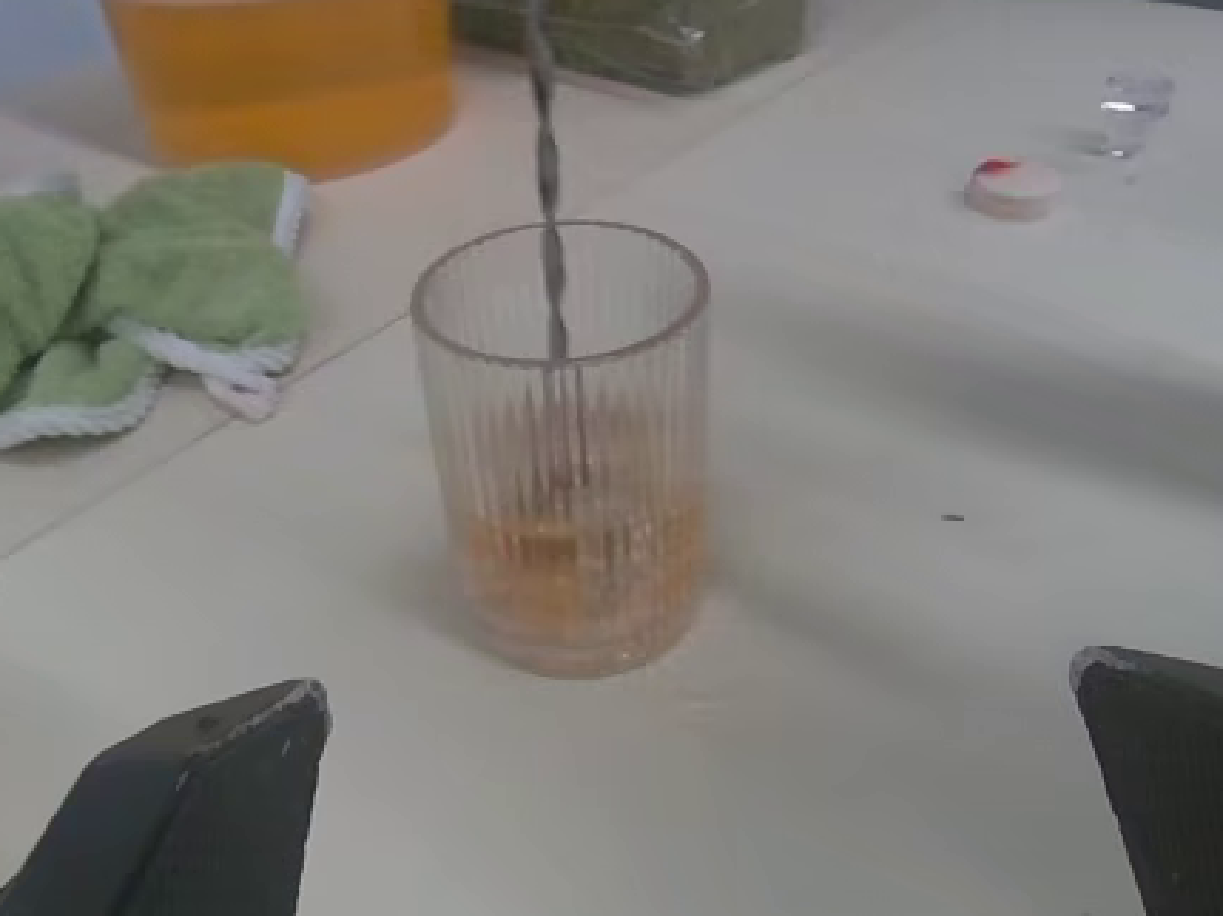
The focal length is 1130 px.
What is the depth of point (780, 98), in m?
0.573
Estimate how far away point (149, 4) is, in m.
0.468
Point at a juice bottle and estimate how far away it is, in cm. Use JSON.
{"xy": [345, 81], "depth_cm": 49.5}
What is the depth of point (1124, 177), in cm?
47.9
